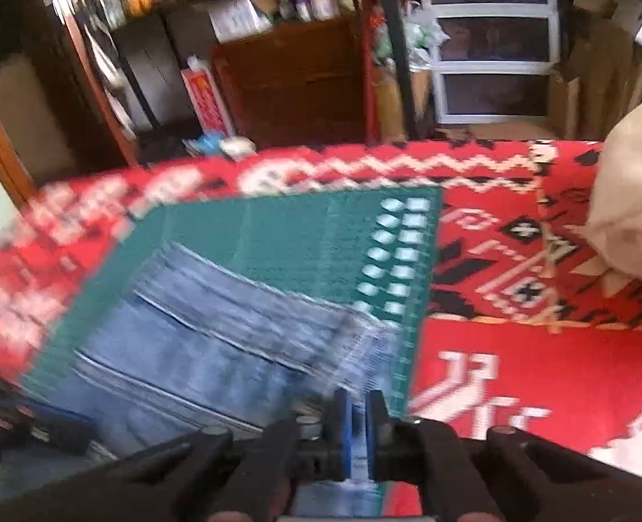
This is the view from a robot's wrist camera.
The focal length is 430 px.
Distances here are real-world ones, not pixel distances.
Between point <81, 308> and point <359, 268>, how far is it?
0.241m.

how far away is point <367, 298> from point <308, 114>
1.327m.

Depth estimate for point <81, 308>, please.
0.326m.

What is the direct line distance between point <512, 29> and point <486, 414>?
1.440m.

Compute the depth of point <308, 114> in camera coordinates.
1.459m.

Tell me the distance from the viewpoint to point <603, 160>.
0.236m.

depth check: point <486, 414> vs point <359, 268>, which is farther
Point <359, 268>.

